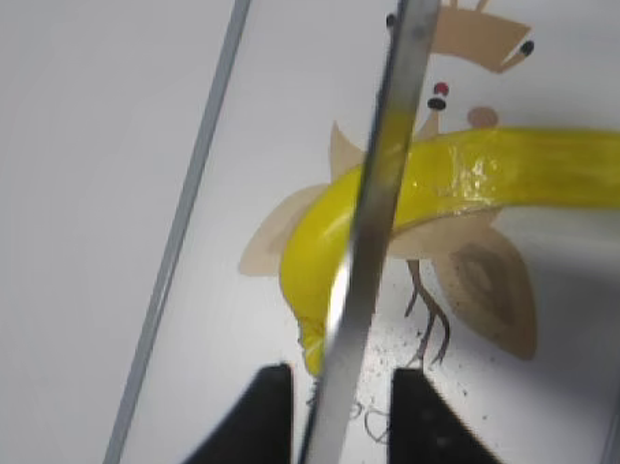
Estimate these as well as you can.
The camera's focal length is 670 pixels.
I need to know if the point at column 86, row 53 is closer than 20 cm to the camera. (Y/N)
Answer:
N
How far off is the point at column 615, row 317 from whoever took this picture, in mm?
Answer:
283 mm
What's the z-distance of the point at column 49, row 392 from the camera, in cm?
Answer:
36 cm
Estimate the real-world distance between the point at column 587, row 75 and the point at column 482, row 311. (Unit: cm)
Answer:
11 cm
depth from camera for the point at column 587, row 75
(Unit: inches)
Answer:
11 in
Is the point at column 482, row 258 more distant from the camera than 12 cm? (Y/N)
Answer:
Y
